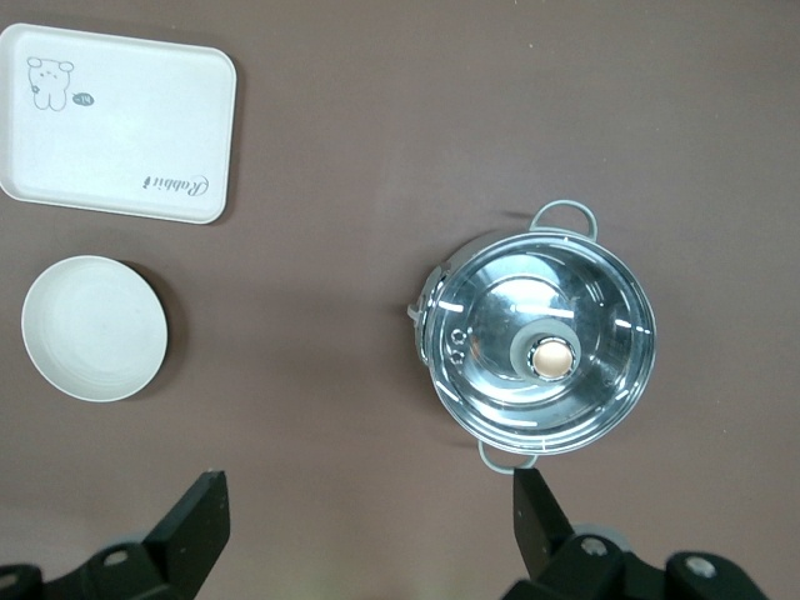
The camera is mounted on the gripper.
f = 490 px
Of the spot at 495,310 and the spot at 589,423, the spot at 589,423 is higher.
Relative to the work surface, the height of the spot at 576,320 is 1.0 inches.
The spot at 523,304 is 1.0 inches above the work surface.
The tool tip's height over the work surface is 18.9 inches.
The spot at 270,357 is 0.0 inches above the work surface.
